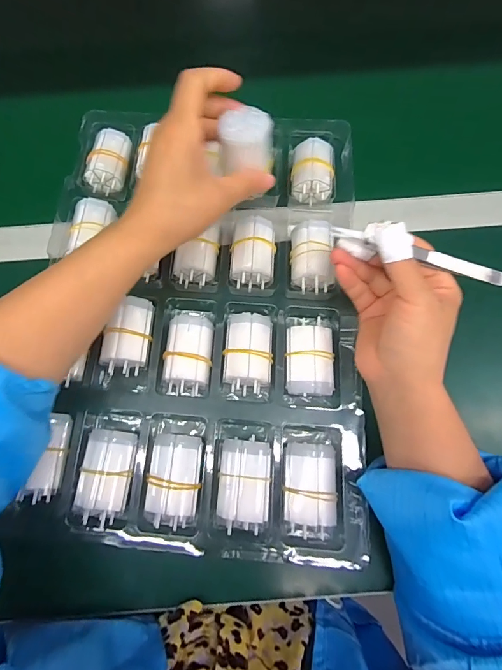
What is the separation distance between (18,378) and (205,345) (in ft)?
0.475

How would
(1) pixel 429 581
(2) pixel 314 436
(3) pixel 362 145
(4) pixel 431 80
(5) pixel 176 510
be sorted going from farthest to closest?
1. (3) pixel 362 145
2. (4) pixel 431 80
3. (2) pixel 314 436
4. (5) pixel 176 510
5. (1) pixel 429 581

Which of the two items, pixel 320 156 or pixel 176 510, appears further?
pixel 320 156

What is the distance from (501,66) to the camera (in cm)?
62.5

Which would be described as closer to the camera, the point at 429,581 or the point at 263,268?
the point at 429,581

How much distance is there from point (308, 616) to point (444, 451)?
0.553 ft

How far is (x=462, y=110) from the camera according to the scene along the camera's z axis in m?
0.659

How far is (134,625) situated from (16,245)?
1.148 feet

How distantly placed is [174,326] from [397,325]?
0.171m

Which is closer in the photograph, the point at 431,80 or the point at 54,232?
the point at 54,232

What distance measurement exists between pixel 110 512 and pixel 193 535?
0.212ft

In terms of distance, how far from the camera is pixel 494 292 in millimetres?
633

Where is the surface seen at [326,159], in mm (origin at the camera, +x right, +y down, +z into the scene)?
(74, -179, 384)

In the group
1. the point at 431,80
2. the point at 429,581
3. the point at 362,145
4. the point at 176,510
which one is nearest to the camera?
the point at 429,581

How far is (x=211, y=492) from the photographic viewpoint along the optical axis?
0.996 ft

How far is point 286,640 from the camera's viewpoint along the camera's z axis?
299 millimetres

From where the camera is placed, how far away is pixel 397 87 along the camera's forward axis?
701 millimetres

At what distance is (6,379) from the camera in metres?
0.212

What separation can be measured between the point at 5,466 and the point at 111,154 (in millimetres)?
290

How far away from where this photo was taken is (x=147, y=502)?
29.2 centimetres

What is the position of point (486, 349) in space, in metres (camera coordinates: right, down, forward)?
(0.361, 0.017, 0.645)

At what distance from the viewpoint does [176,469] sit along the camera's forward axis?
301mm

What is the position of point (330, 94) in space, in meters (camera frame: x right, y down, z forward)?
(0.154, -0.483, 0.750)
